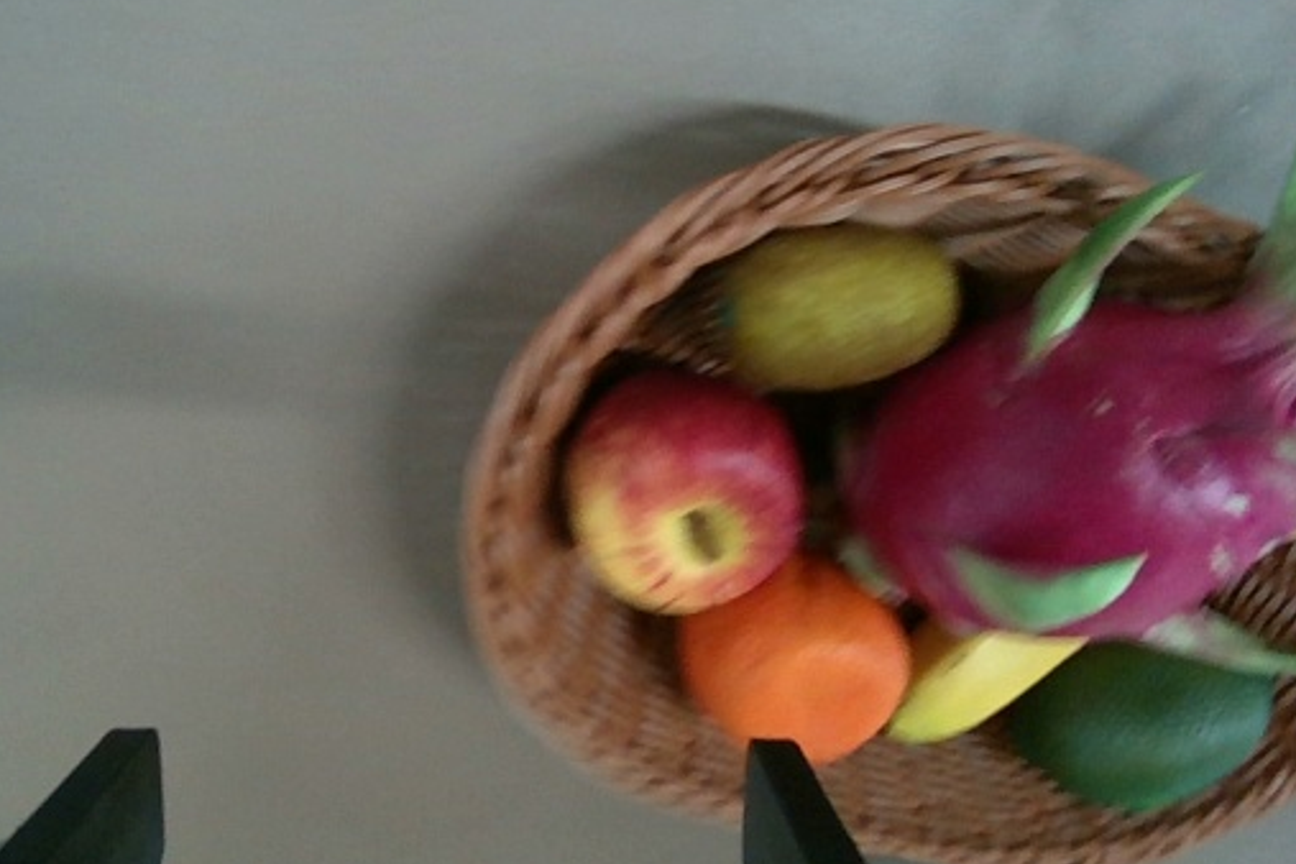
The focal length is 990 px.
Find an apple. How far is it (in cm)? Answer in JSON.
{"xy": [681, 461], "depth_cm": 27.7}
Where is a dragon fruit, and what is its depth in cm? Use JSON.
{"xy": [1085, 466], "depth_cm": 24.8}
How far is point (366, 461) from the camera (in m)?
0.350
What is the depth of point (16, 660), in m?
0.372
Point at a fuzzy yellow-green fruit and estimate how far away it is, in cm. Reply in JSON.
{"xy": [847, 305], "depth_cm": 26.4}
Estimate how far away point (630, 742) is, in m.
0.346
